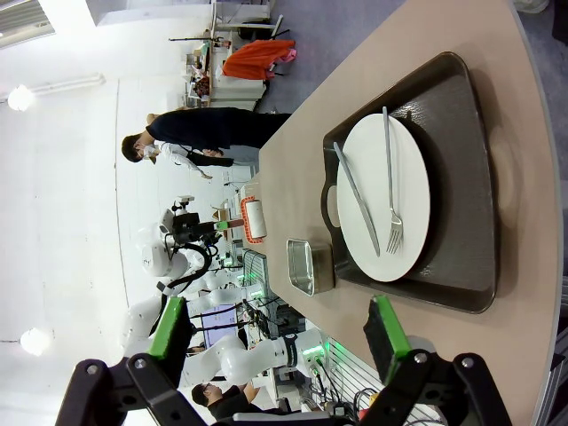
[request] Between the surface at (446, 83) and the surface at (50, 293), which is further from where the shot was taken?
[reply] The surface at (50, 293), it's more distant.
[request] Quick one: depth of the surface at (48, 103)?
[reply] I'd say 3341 mm.
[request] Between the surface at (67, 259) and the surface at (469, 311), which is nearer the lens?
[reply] The surface at (469, 311), by the look of it.
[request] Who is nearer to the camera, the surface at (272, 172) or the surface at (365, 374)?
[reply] The surface at (365, 374) is in front.
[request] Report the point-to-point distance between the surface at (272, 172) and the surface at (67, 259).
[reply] They're about 3680 mm apart.
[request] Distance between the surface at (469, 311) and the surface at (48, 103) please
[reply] It's about 4885 mm.
